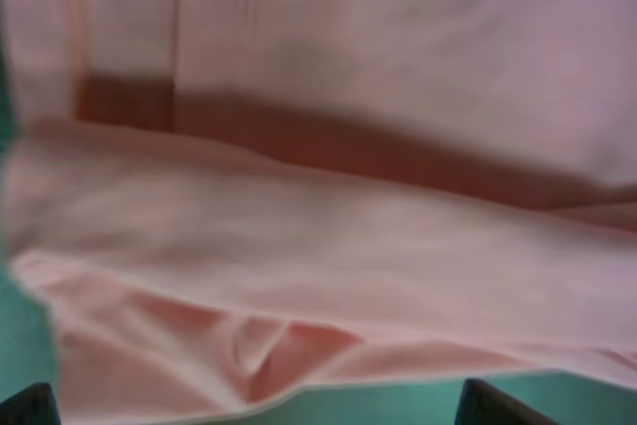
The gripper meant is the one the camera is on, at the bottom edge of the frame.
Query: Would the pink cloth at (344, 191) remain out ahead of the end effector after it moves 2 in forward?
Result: nope
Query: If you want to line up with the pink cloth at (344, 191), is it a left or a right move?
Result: right
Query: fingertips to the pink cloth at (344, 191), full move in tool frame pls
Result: 0.8 in to the right, 1.5 in up, 1.3 in forward
